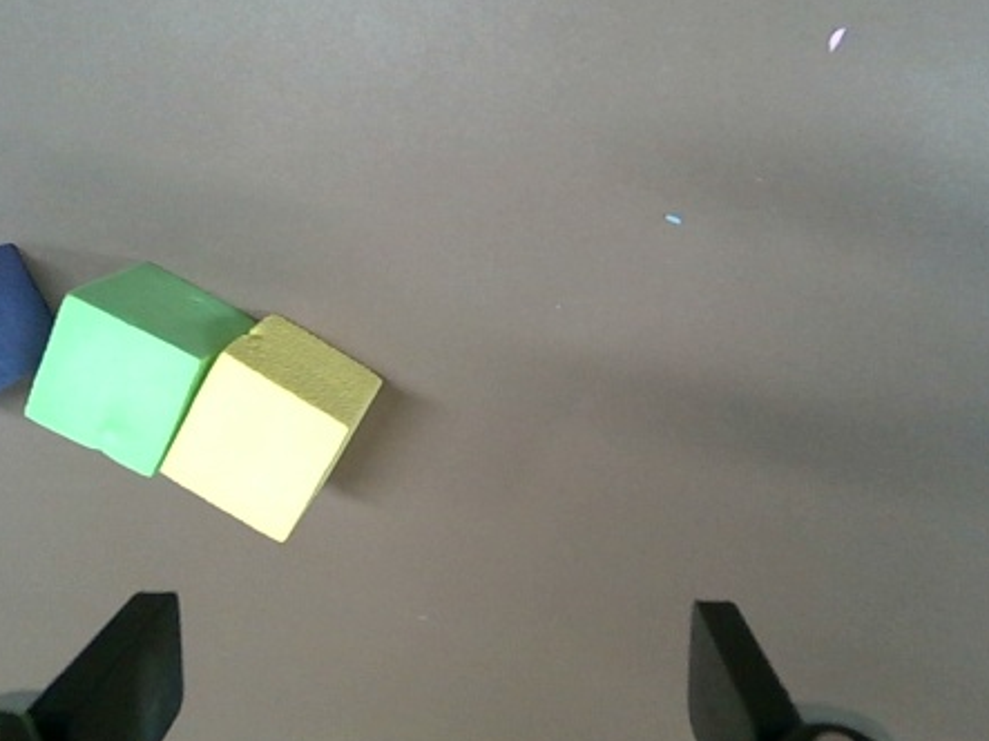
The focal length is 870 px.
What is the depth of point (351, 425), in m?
0.348
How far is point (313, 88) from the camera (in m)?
0.362
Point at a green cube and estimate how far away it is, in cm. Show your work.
Location: (139, 335)
Endpoints: (88, 447), (178, 277)
Size in pixels = √((178 − 88)² + (447 − 277)²) = 192 px
Real size ≈ 8.2 cm
Distance from the camera = focal length × real size ÷ size in pixels = 870 × 8.2 ÷ 192 = 37.2 cm
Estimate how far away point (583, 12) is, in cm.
34.0
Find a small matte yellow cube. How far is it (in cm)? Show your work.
Location: (284, 398)
Endpoints: (219, 505), (318, 340)
Size in pixels = √((318 − 219)² + (505 − 340)²) = 192 px
Real size ≈ 8.0 cm
Distance from the camera = focal length × real size ÷ size in pixels = 870 × 8.0 ÷ 192 = 36.2 cm
